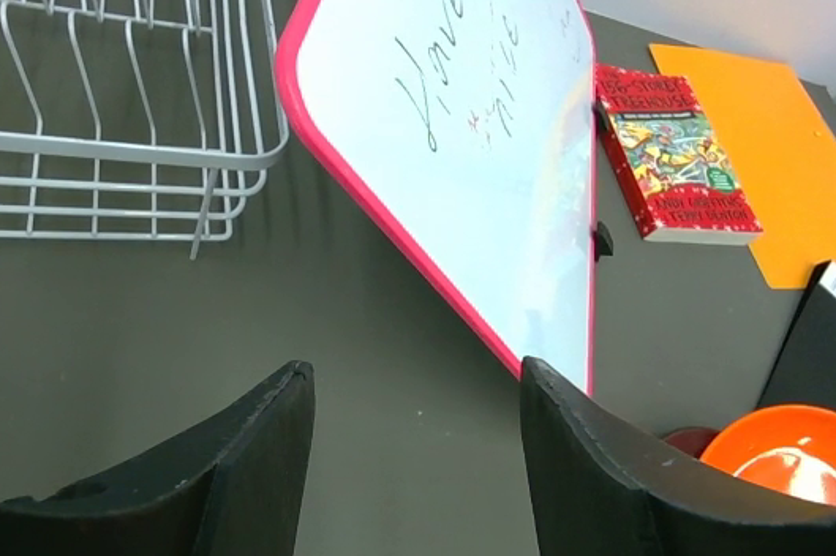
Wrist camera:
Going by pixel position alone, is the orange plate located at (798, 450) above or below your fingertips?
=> Below.
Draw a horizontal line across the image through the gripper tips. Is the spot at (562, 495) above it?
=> No.
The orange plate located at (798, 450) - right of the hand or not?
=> Yes.
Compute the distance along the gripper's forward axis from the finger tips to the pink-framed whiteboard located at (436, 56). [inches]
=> Roughly 7.6 inches.
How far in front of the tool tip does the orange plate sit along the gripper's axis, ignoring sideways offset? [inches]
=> Roughly 3.5 inches.
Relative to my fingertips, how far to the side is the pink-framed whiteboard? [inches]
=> 0.4 inches to the right.
